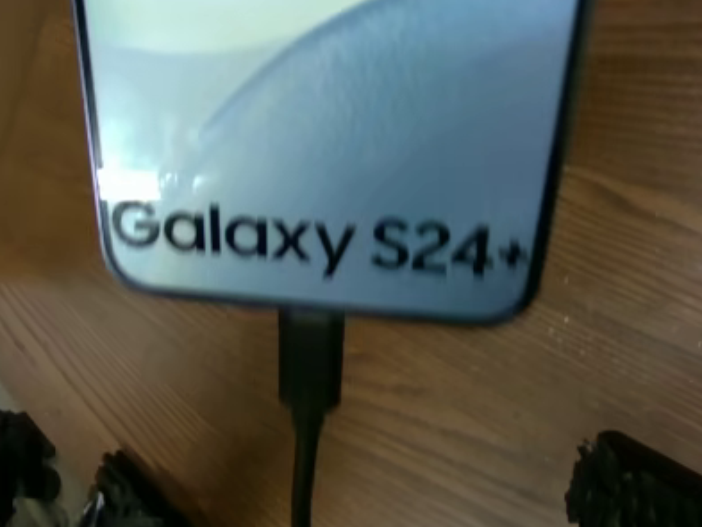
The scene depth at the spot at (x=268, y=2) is eight centimetres.
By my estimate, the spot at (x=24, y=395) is sixty-three centimetres from the camera.
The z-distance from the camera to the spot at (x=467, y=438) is thirty-seven centimetres.
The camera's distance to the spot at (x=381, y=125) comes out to nine centimetres.
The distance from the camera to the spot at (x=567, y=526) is thirty-three centimetres.
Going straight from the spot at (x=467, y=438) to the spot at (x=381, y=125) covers thirty-one centimetres.
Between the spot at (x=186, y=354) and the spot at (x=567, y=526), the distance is thirty-two centimetres.
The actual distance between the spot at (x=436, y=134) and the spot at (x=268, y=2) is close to three centimetres.
